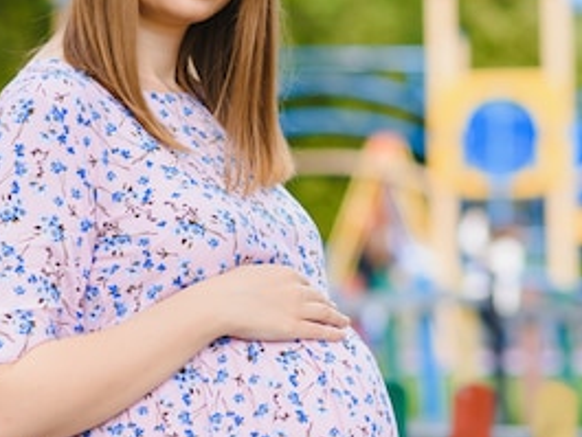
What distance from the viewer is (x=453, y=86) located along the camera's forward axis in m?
12.9

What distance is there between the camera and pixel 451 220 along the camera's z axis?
13.5 m

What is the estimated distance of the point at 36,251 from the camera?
1679mm

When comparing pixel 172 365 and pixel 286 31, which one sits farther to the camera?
pixel 286 31

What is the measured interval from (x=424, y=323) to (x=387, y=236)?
692 centimetres

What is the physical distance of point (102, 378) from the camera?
65.8 inches

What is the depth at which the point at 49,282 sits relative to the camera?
66.5 inches

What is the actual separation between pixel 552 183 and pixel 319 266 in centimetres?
1126

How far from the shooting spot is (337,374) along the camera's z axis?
6.02 feet

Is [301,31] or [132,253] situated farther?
[301,31]

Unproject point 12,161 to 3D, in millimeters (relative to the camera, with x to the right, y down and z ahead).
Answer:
(-266, -54, 1700)

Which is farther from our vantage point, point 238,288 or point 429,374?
point 429,374

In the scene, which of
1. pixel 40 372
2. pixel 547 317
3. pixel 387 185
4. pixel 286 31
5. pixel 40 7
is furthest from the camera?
pixel 40 7

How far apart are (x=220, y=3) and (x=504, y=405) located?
287 inches

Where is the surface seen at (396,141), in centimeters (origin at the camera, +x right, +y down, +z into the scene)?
(98, -72, 1641)

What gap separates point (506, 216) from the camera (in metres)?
13.3

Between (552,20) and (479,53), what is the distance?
1181 centimetres

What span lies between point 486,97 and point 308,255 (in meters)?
11.1

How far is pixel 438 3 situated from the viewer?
43.3 feet

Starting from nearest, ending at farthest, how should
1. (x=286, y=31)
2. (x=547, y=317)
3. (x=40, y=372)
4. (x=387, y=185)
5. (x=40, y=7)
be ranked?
(x=40, y=372)
(x=286, y=31)
(x=547, y=317)
(x=387, y=185)
(x=40, y=7)

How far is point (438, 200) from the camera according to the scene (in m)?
13.5

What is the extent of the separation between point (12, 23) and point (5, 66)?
57 centimetres

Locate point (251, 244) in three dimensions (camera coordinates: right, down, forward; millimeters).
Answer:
(-40, 27, 1809)
